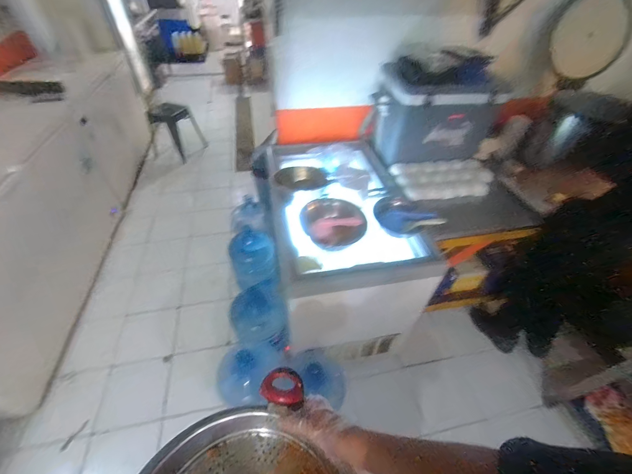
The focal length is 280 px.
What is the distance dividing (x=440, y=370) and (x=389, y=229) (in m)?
0.801

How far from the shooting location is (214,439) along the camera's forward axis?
0.534 m

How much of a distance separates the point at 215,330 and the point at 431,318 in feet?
4.248

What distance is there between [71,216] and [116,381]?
1290mm

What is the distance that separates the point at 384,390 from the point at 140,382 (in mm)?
1290

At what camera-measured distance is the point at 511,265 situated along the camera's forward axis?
1.401 metres

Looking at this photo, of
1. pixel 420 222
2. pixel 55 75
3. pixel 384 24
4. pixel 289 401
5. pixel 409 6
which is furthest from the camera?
pixel 55 75

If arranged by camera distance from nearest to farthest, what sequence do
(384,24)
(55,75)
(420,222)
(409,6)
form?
1. (420,222)
2. (409,6)
3. (384,24)
4. (55,75)

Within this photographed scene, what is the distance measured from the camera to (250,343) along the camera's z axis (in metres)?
1.339

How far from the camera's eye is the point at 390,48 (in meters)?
1.360

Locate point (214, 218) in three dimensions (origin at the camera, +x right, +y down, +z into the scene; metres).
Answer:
(-0.964, -0.177, 2.678)

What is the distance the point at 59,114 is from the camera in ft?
6.878

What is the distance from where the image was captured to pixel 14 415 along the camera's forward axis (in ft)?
4.371

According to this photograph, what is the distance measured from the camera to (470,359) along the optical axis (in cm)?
138.7

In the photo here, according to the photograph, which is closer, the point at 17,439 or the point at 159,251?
the point at 17,439

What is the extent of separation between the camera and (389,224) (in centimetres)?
114.4

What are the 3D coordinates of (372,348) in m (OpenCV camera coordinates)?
(0.294, 0.579, 1.462)

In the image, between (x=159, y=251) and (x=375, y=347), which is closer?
(x=375, y=347)

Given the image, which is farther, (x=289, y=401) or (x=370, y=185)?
(x=370, y=185)

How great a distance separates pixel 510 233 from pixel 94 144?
9.156ft

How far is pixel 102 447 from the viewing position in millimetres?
1335

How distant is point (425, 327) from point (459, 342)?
8.36 inches

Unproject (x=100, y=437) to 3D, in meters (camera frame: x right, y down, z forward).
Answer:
(-1.035, 0.966, 1.354)
